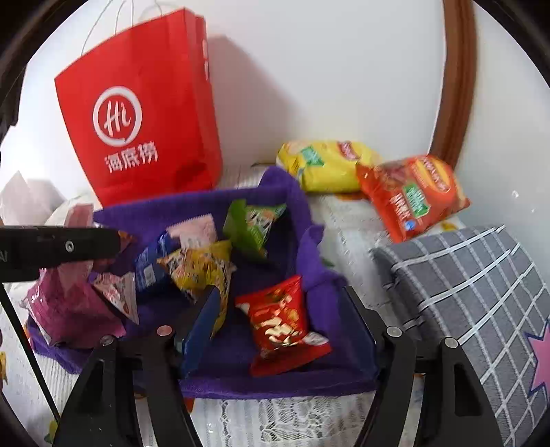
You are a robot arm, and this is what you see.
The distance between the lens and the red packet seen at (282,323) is 5.1 in.
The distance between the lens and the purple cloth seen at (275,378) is 3.9 in.
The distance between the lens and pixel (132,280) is 4.9 in.
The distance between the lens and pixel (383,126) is 13.8 in.
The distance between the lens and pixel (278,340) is 4.7 in.
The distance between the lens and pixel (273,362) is 4.5 in.
